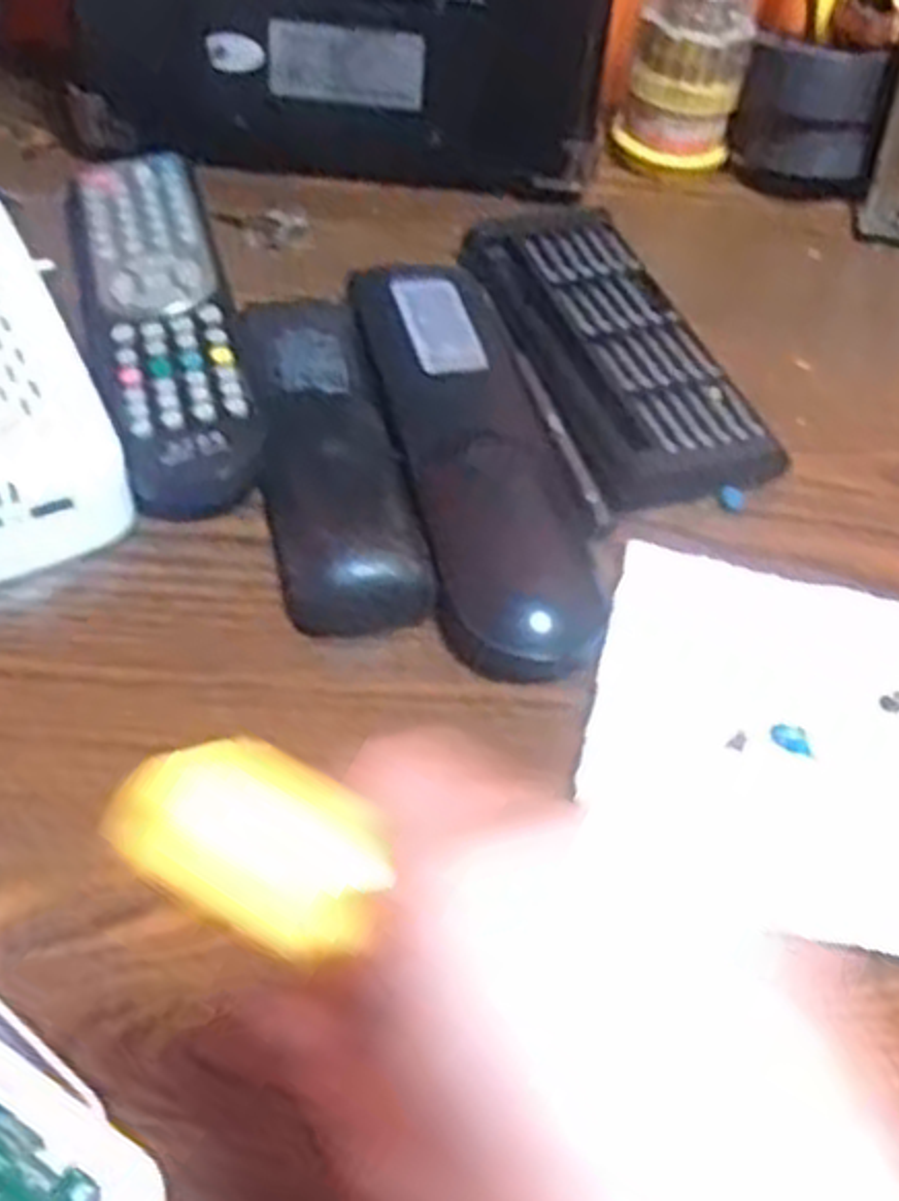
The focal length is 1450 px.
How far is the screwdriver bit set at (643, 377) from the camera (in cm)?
52.7
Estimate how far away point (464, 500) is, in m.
0.464
